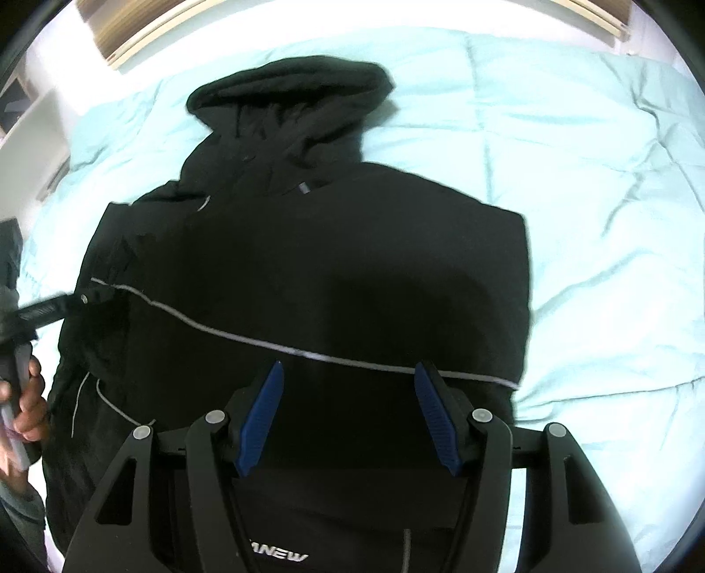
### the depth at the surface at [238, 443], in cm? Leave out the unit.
6.4

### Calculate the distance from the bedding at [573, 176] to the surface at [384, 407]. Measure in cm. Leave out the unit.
33.7

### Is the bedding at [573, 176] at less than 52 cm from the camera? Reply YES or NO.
YES.

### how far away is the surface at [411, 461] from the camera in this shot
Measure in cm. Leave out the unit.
13.9

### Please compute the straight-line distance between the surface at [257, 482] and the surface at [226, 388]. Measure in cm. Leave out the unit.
6.8

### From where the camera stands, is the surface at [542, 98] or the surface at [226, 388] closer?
surface at [226, 388]

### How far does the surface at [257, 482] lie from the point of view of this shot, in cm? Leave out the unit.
14.0

